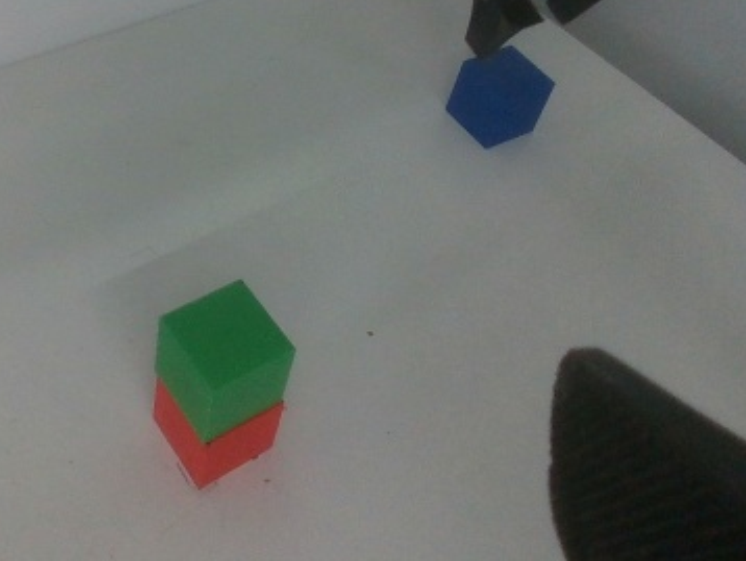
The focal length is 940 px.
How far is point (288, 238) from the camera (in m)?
0.625
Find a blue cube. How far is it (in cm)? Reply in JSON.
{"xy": [499, 96], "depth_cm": 68.6}
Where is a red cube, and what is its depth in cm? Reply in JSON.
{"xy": [219, 447], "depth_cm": 48.6}
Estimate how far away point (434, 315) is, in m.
0.592
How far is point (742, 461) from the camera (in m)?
0.087
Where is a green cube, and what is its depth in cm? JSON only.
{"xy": [228, 357], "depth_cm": 44.9}
